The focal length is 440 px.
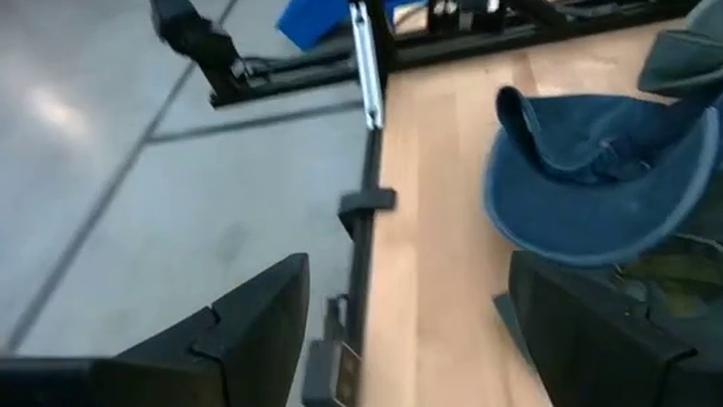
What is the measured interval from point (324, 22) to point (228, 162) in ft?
3.321

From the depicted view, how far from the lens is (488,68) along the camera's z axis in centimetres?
55.5

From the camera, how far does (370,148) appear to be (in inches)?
20.61

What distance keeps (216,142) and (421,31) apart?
70.75 inches

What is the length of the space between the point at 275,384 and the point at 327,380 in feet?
0.779

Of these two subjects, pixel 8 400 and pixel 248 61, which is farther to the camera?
pixel 248 61

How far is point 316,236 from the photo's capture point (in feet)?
5.319

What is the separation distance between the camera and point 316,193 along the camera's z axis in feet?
5.803

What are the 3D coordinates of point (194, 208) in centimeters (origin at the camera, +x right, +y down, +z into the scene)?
(-73.5, 2.0, 192.7)

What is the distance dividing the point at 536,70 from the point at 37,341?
199.5cm

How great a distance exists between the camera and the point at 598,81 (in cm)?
48.1

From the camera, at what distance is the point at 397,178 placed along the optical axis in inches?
18.81

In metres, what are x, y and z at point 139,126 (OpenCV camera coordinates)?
(-1.301, -0.456, 2.544)

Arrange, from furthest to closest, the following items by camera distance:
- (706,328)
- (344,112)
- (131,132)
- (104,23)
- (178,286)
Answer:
(104,23) → (131,132) → (344,112) → (178,286) → (706,328)

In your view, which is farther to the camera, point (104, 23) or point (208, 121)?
point (104, 23)

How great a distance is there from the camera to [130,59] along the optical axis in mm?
3226

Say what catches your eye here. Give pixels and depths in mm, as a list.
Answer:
- blue cap (602,179): 377 mm

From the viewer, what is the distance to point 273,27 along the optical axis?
2.868 m
